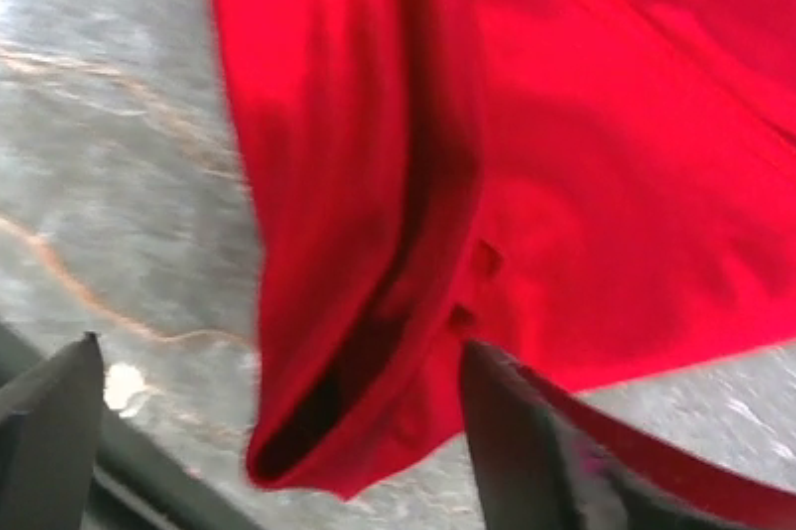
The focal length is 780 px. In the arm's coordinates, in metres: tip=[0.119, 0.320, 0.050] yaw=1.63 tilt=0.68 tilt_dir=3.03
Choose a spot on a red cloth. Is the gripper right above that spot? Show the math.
Red cloth: pixel (574, 40)
Spot straight below the gripper: (261, 313)
Gap right in the image ≈ 0.075 m
Gap up in the image ≈ 0.062 m
Image right, in the arm's axes = (cos(yaw), sin(yaw)) = (cos(1.63), sin(1.63)) = (-0.059, 0.998)
Image up, in the arm's axes = (-sin(yaw), cos(yaw)) = (-0.998, -0.059)
Move = gap right × image right + gap up × image up = 0.075 × (-0.059, 0.998) + 0.062 × (-0.998, -0.059) = (-0.066, 0.071) m
Goal = tip + move = (0.119, 0.320) + (-0.066, 0.071) = (0.053, 0.391) m
Distance to move = √((-0.066)² + 0.071²) = 0.097 m
Lined up (within 0.02 m)? 0.097 ≥ 0.02, so no
